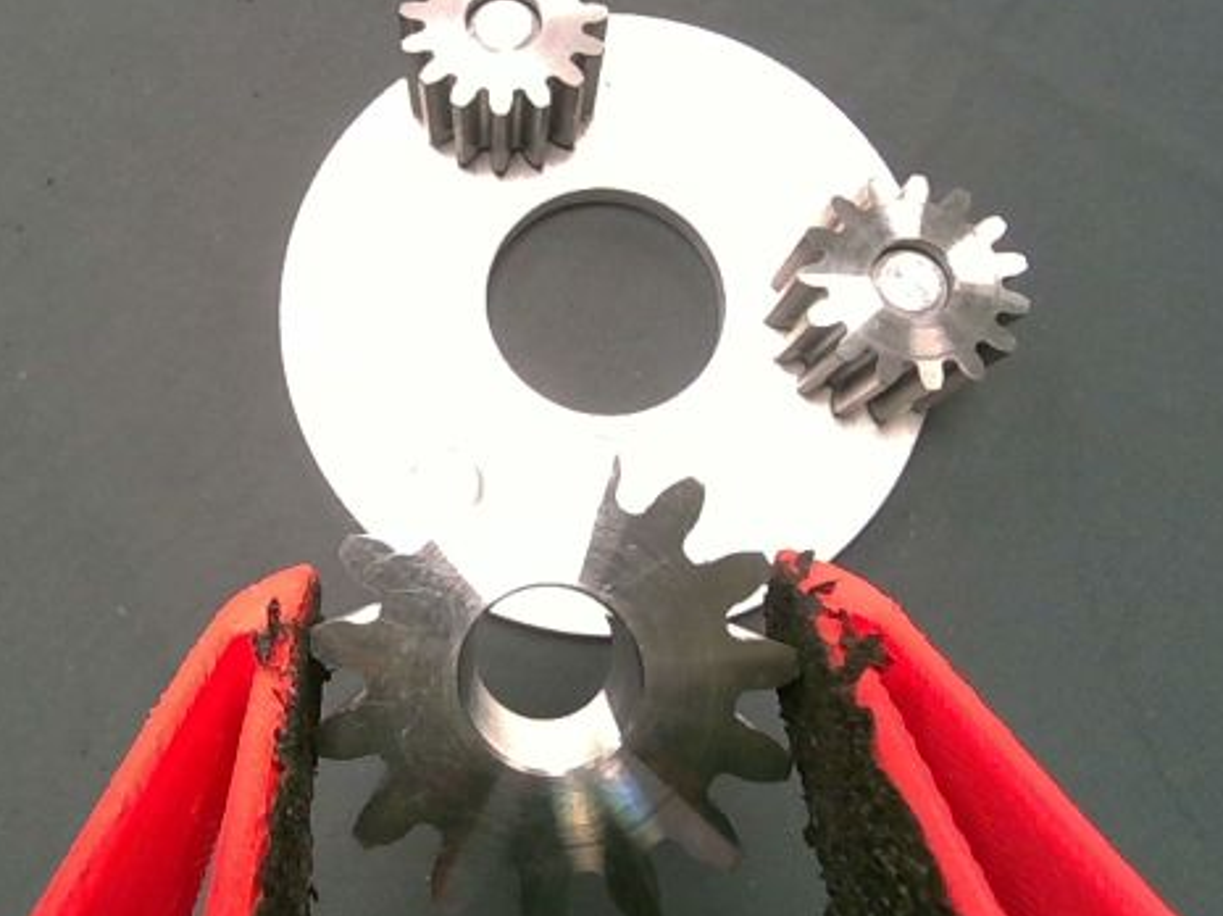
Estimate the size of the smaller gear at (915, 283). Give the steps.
Physical span ≈ 4.9 cm
Edges: (779, 362), (1005, 231)
Apparent span = √((1005 − 779)² + (362 − 231)²) = 261 px
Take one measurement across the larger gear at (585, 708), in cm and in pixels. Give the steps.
Physical span ≈ 3.5 cm
Edges: (381, 758), (793, 658)
Apparent span = √((793 − 381)² + (758 − 658)²) = 424 px
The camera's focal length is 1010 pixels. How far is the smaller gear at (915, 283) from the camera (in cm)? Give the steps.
Depth = focal length × physical span / apparent span = 1010 × 4.9 / 261 = 19.0 cm
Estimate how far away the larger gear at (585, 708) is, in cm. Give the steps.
Depth = focal length × physical span / apparent span = 1010 × 3.5 / 424 = 8.3 cm
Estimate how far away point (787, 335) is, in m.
0.201
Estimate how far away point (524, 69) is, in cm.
20.2
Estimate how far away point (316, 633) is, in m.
0.086
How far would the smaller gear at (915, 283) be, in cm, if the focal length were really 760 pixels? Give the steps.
Depth = focal length × physical span / apparent span = 760 × 4.9 / 261 = 14.3 cm
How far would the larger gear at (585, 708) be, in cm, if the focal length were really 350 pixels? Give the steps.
Depth = focal length × physical span / apparent span = 350 × 3.5 / 424 = 2.9 cm
